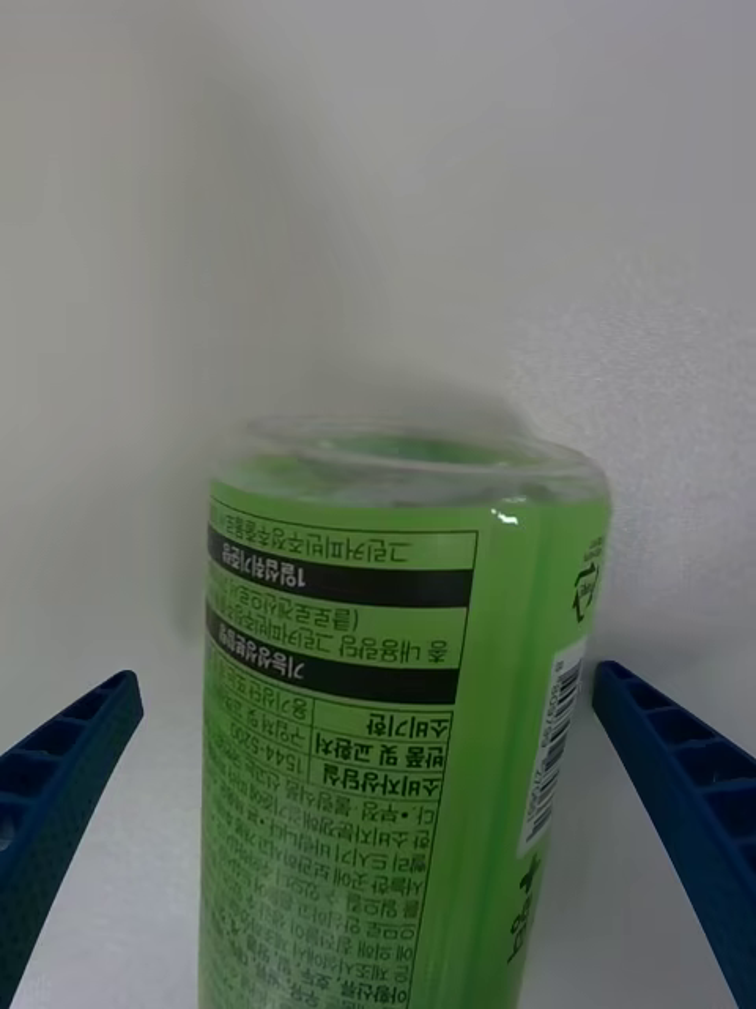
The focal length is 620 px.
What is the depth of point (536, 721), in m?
0.082
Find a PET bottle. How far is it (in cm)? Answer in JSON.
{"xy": [400, 741], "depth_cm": 7.8}
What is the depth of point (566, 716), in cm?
9.1
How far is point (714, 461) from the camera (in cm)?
11.8
